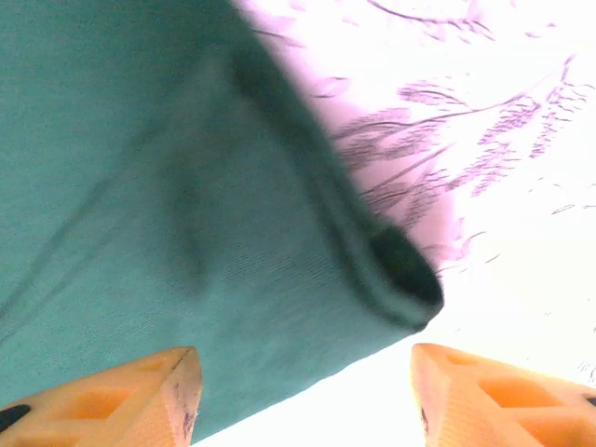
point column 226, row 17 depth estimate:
3.4 inches
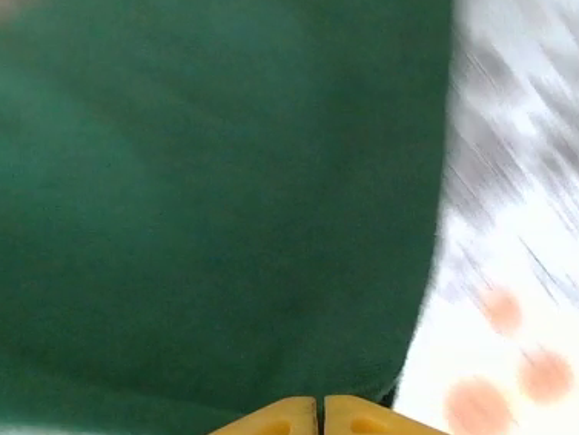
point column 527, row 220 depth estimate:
12.0 inches
